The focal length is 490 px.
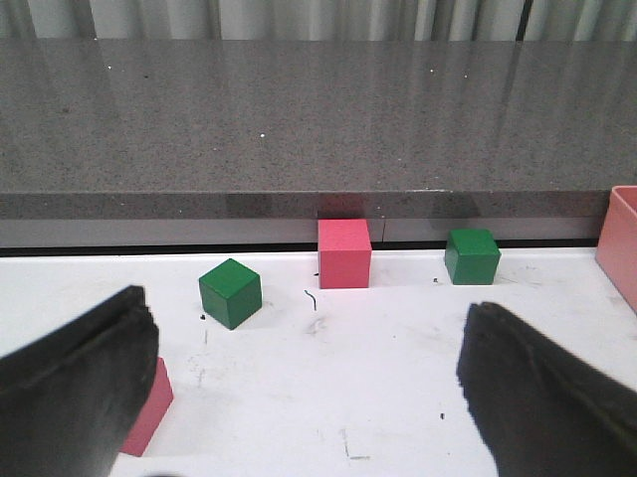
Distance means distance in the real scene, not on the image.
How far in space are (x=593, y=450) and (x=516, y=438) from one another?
0.02 metres

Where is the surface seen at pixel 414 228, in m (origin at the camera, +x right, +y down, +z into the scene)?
(0.123, 0.015, 0.629)

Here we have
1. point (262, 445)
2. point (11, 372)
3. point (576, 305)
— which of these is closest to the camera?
point (11, 372)

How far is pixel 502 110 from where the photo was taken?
0.79 metres

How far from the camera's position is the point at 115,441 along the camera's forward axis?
96mm

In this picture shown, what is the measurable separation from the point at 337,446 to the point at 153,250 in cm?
35.5

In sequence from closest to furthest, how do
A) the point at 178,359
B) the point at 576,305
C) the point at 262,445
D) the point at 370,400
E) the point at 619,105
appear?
the point at 262,445, the point at 370,400, the point at 178,359, the point at 576,305, the point at 619,105

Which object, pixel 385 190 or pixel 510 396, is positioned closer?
pixel 510 396

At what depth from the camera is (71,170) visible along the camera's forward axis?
62.2 cm

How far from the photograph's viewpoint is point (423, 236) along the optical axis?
0.64 meters

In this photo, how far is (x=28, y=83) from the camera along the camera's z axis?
863mm

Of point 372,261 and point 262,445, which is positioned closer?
point 262,445

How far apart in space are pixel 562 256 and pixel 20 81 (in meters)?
0.92

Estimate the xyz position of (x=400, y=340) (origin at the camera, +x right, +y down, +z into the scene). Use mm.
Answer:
(87, 133, 522)

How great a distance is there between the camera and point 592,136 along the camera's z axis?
2.342 ft

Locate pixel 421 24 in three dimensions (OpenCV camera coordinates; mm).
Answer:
(230, -432, 1104)

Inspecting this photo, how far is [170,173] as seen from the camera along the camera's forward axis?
619mm

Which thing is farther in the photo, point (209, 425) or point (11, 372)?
point (209, 425)

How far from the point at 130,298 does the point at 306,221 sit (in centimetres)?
52.4

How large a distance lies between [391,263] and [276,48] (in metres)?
0.63

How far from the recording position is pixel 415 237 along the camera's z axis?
2.099 ft

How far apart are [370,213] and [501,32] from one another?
74.9 centimetres

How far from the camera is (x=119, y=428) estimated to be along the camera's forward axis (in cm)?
9.6
